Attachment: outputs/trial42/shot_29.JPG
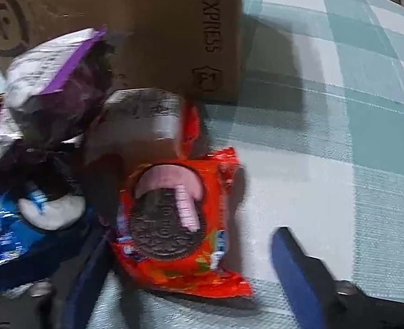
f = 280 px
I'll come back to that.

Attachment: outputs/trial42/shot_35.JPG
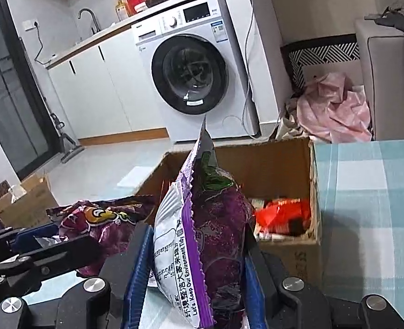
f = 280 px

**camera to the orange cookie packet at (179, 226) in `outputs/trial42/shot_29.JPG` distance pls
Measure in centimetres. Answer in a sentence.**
The orange cookie packet at (179, 226) in `outputs/trial42/shot_29.JPG` lies at roughly 11 cm from the camera.

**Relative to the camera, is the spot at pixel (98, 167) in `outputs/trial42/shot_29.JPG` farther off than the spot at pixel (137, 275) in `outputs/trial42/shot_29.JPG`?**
Yes.

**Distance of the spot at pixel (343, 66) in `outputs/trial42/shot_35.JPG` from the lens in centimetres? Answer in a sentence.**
The depth at the spot at pixel (343, 66) in `outputs/trial42/shot_35.JPG` is 178 cm.

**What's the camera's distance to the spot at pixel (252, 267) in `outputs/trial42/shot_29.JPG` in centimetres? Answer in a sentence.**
The estimated depth of the spot at pixel (252, 267) in `outputs/trial42/shot_29.JPG` from the camera is 13 cm.

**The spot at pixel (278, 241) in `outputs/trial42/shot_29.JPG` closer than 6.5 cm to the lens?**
No.

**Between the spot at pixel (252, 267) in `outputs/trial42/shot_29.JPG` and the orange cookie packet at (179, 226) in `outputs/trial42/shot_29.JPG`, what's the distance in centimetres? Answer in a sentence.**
The straight-line distance between the spot at pixel (252, 267) in `outputs/trial42/shot_29.JPG` and the orange cookie packet at (179, 226) in `outputs/trial42/shot_29.JPG` is 5 cm.

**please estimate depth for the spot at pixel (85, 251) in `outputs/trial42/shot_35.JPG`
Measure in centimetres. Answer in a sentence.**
The spot at pixel (85, 251) in `outputs/trial42/shot_35.JPG` has a depth from the camera of 17 cm.

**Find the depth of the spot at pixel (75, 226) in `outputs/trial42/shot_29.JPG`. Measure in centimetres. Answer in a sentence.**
The camera's distance to the spot at pixel (75, 226) in `outputs/trial42/shot_29.JPG` comes out to 12 cm.

